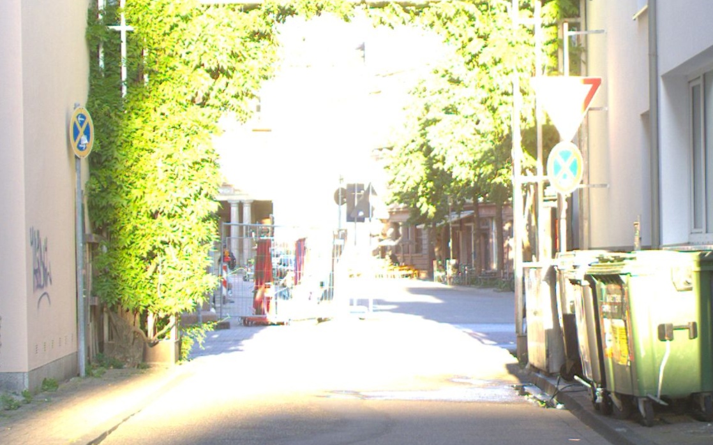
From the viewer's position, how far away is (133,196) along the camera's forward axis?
27.0 meters

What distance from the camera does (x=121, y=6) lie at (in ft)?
91.0

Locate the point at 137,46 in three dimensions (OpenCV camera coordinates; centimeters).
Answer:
(-277, -222, 2769)

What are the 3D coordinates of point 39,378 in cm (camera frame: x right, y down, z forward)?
(-311, 152, 2140)

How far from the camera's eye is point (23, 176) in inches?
844

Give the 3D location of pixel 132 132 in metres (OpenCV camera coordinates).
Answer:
(-2.79, -1.11, 27.26)

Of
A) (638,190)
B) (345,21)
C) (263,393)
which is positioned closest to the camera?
(263,393)

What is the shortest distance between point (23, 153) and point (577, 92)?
23.3 ft

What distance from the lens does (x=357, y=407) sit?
20983 millimetres

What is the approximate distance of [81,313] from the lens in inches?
947

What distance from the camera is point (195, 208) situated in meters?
27.0

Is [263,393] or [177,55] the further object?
[177,55]

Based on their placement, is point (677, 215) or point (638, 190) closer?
point (677, 215)

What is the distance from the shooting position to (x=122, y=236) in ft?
90.3

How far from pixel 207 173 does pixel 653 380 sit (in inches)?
439

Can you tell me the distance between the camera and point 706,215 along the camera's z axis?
2067cm

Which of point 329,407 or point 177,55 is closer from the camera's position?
point 329,407

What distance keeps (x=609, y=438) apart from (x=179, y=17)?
37.8 feet

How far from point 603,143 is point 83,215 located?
6.91 meters

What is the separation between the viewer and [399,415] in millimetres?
20088

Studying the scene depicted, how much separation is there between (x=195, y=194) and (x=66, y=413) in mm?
7756

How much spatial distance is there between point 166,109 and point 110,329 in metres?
2.89

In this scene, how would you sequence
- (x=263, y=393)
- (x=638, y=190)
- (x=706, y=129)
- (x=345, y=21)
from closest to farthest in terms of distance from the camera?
(x=706, y=129)
(x=263, y=393)
(x=638, y=190)
(x=345, y=21)
